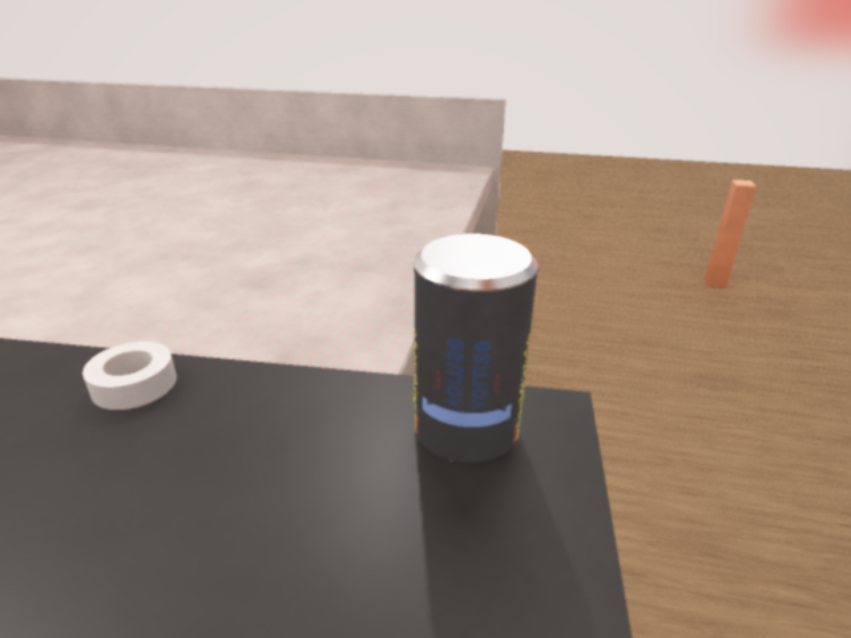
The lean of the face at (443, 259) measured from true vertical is 90°.
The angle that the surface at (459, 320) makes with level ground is 90°.
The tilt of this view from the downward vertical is 60°.
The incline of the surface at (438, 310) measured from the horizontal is 90°.
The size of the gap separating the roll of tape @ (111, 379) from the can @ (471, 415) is 17.7 cm.
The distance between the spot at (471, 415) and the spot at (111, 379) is 24.3 cm.
